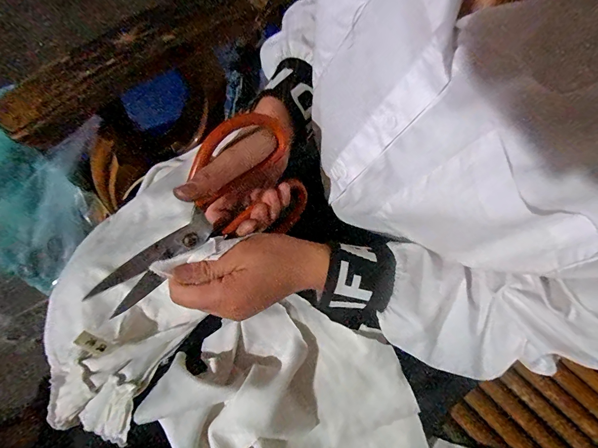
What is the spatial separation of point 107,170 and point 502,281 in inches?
21.90

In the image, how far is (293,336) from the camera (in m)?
0.353

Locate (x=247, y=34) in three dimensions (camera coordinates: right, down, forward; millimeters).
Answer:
(-80, -294, 509)

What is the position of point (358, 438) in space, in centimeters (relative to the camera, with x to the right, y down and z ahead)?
(7.0, 24.9, 38.2)

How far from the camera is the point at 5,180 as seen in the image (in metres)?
0.657

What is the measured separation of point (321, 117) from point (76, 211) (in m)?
0.643

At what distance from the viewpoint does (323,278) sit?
28.0 cm

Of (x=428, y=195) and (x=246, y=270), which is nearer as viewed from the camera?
(x=428, y=195)

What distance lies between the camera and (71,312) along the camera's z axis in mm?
385

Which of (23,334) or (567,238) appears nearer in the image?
(567,238)

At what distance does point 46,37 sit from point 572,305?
844 mm

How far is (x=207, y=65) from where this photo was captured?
508mm

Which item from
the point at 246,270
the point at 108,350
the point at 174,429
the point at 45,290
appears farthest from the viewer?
the point at 45,290

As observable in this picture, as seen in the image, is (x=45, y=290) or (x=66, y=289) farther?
(x=45, y=290)

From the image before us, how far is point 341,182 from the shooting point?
33.2cm

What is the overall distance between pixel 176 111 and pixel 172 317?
0.330 meters

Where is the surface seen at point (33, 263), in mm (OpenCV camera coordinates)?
(-532, 79, 657)

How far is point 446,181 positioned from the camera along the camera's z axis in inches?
8.70

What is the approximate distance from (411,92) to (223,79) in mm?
392

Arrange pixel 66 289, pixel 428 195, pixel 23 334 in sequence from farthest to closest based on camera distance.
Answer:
1. pixel 23 334
2. pixel 66 289
3. pixel 428 195

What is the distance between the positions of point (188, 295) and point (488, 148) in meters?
0.234

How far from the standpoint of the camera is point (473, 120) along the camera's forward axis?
0.676 ft

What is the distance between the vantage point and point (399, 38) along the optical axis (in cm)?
22.4
